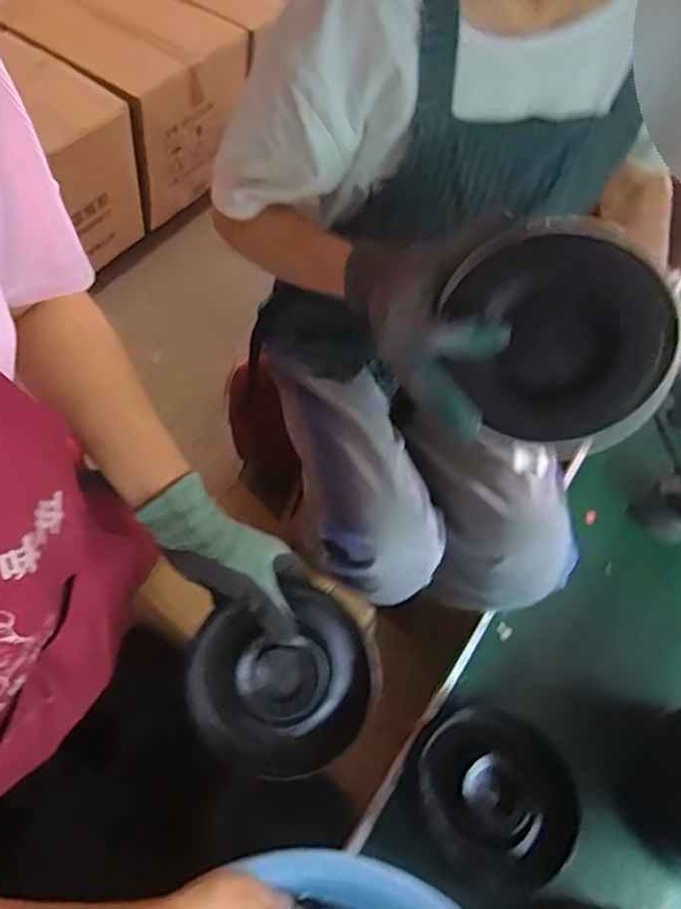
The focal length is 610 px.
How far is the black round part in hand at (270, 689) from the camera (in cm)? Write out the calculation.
Edge pixels: (282, 574), (282, 780)
Real size: about 17.1 cm
Size in pixels = 780 - 574 = 206 px
Distance from the camera = focal length * real size / size in pixels = 610 * 17.1 / 206 = 50.6 cm
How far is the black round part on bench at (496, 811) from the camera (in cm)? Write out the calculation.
Edge pixels: (496, 708), (496, 893)
Real size: about 18.1 cm
Size in pixels = 893 - 708 = 185 px
Distance from the camera = focal length * real size / size in pixels = 610 * 18.1 / 185 = 59.7 cm
